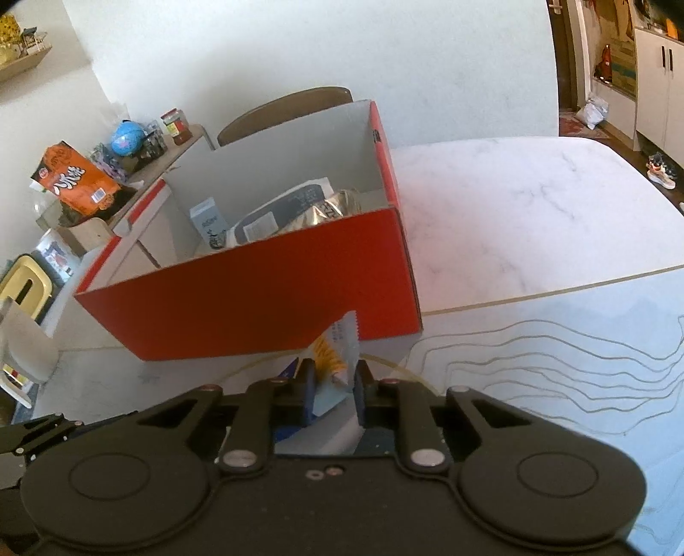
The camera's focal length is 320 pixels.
What's the camera-distance offset of pixel [433, 88] beyond pixel [324, 234]?
Answer:
Approx. 69.3 centimetres.
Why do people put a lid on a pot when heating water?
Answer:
A lid keeps the heat in, so the water boils faster.
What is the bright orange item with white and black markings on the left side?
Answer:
A snack-style plastic bag
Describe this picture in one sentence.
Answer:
A black gripper is in front of an open box with a few packages inside, on a marble-patterned table in a home.
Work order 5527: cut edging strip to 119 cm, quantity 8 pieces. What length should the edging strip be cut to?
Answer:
119 cm
What is the depth value of the small pale blue carton at [210, 226]?
Answer:
Approx. 31.2 centimetres.
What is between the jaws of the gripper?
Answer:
A small shiny plastic packet
Can you tell me which is farther away, pixel [127, 357] or pixel [372, 117]?
Answer:
Pixel [127, 357].
